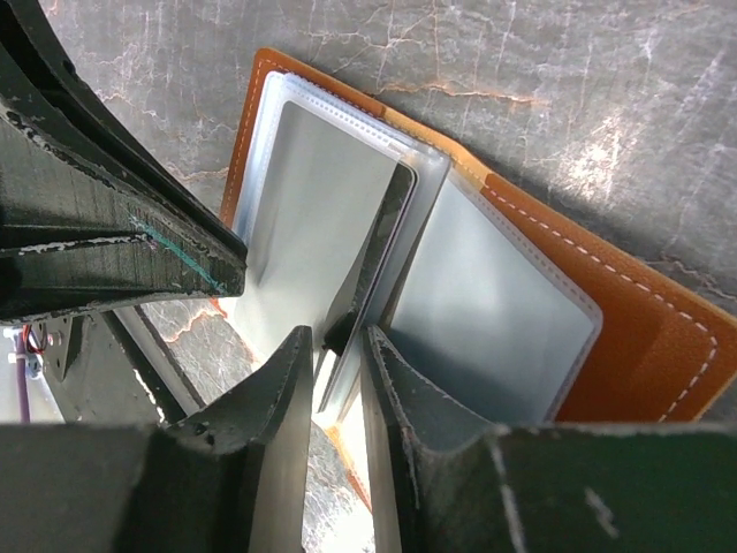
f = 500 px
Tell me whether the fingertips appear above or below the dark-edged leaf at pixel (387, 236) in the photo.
below
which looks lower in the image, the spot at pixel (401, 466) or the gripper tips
the spot at pixel (401, 466)
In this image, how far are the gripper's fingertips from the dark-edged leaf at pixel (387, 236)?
approximately 3.6 cm
